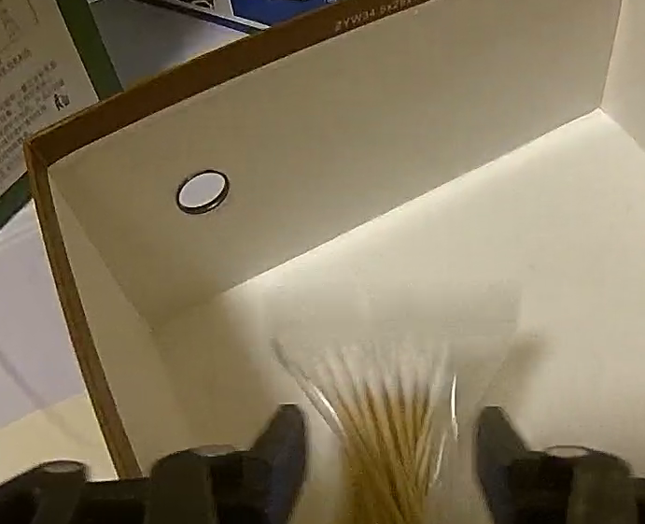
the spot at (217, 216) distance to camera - 25.5 cm.
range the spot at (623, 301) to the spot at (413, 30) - 13.7 cm.
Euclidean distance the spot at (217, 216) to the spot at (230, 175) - 1.9 cm.
